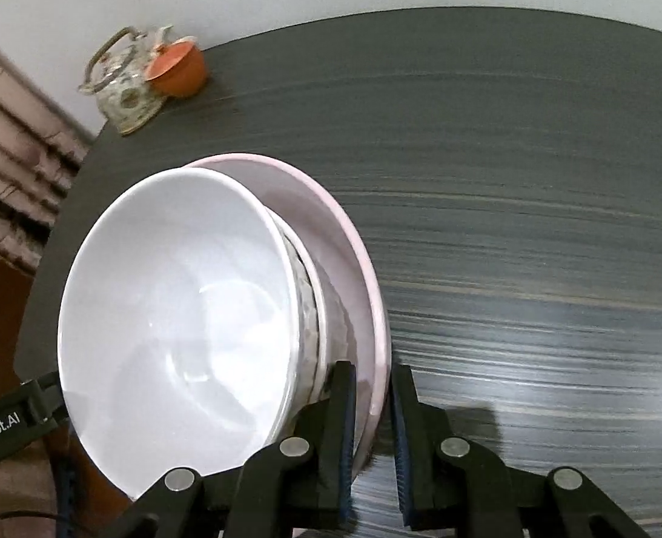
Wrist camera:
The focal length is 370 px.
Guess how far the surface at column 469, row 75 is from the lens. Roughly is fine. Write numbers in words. thirty centimetres
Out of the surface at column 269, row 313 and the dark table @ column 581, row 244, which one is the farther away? the dark table @ column 581, row 244
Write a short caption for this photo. Gripper beside stacked bowls on a dark table
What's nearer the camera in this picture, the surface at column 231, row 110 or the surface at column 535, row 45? the surface at column 535, row 45
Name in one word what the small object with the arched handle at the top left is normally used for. Tea
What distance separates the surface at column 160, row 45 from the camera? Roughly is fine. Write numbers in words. thirty-nine centimetres
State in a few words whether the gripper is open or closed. Slightly open
